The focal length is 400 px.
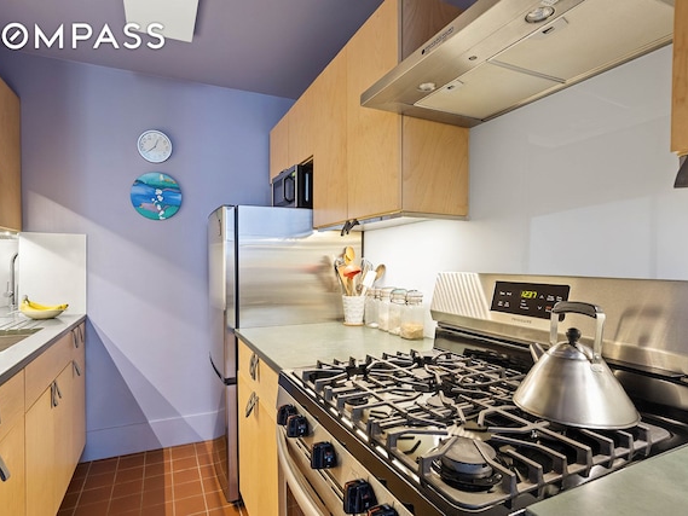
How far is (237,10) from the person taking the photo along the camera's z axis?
1.97 m

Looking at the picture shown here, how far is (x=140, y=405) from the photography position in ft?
8.58

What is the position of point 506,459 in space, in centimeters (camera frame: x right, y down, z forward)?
(27, 33, 67)

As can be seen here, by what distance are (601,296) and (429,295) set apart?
0.78 m

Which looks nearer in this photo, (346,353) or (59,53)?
(346,353)

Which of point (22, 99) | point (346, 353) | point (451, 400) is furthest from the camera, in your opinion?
point (22, 99)

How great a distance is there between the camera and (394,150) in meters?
1.41

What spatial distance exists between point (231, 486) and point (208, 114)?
91.3 inches

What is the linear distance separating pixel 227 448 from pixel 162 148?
1.91m

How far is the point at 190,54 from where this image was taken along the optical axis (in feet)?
7.82

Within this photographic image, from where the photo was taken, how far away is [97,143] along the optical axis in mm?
2522

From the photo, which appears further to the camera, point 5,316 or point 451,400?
point 5,316

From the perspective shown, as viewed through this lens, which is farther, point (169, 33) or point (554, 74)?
point (169, 33)

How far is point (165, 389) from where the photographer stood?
2672 millimetres

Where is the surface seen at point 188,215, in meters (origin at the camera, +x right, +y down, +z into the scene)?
(-1.07, -0.29, 2.74)

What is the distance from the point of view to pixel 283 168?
256 centimetres

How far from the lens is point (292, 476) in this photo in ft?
3.55

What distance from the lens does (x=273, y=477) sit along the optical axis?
143cm

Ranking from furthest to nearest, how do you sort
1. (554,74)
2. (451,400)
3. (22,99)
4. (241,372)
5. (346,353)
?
1. (22,99)
2. (241,372)
3. (346,353)
4. (554,74)
5. (451,400)

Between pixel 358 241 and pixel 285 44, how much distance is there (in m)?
1.19

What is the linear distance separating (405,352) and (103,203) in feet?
7.06

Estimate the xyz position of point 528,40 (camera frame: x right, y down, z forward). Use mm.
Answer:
(415, -488, 915)

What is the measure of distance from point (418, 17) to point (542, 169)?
643 mm
